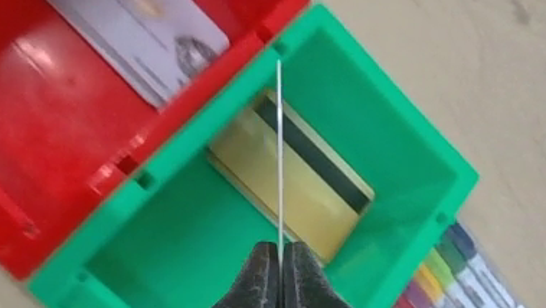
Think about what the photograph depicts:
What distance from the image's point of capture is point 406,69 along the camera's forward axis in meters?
0.412

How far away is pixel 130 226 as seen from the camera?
31.6 centimetres

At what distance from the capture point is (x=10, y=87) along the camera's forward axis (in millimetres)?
313

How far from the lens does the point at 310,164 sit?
1.166 ft

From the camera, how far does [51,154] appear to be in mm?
311

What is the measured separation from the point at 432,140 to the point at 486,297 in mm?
125

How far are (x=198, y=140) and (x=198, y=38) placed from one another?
0.107 metres

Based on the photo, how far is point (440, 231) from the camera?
0.964 feet

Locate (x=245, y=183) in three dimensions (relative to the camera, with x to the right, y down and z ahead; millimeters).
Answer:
(-15, 16, 338)

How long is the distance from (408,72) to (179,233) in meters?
0.188

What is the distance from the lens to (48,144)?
0.312 meters

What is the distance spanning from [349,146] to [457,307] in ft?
0.383

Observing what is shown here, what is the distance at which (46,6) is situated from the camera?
0.329 meters

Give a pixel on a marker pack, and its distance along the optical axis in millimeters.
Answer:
[450, 287], 366 millimeters

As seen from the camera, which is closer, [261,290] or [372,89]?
[261,290]

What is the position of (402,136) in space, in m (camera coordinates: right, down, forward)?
(0.066, -0.009, 0.318)

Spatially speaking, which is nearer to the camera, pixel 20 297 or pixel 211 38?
pixel 20 297

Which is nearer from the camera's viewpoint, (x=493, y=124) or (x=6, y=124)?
(x=6, y=124)
